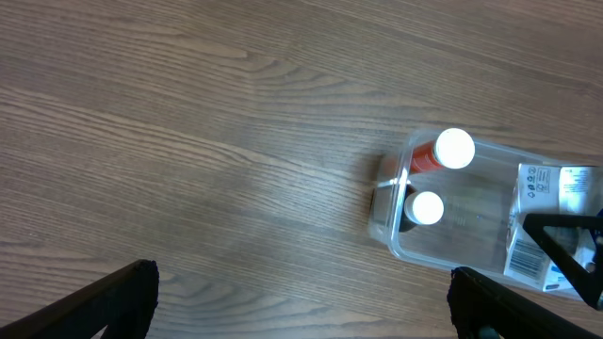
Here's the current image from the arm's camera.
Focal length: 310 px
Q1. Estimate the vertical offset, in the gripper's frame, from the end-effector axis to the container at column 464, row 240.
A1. Shift 185 millimeters down.

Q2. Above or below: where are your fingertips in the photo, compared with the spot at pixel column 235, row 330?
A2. The fingertips appear above the spot at pixel column 235, row 330 in the photo.

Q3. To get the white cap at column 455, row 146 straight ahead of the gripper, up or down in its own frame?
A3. Move down.

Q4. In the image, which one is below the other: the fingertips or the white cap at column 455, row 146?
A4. The fingertips appear below the white cap at column 455, row 146 in the image.

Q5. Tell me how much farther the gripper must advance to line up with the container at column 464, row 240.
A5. 246 millimeters forward.

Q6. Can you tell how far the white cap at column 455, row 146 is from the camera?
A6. 256 millimeters or so.

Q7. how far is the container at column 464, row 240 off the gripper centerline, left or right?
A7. Looks like 211 millimeters to the right.

